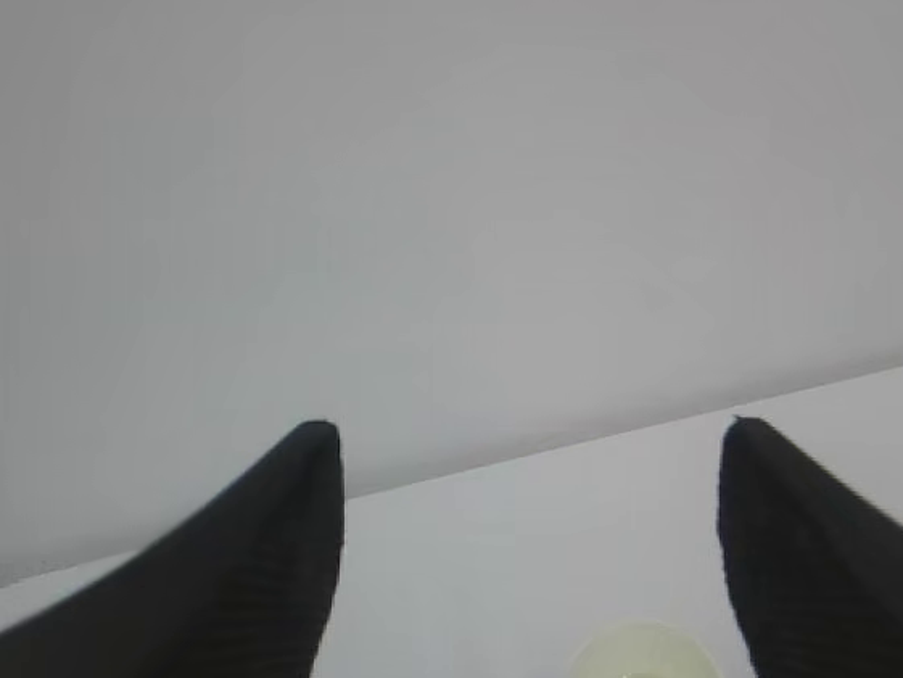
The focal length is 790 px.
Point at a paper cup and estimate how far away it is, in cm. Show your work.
Location: (646, 657)
Edges: (581, 653), (705, 653)
Size in pixels = 705 - 581 = 124 px
Actual size ~ 5.5 cm
Distance from the camera = focal length * actual size / size in pixels = 790 * 5.5 / 124 = 35.0 cm
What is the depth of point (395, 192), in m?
0.50
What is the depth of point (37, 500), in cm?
54.7
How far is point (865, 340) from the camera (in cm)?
63.6
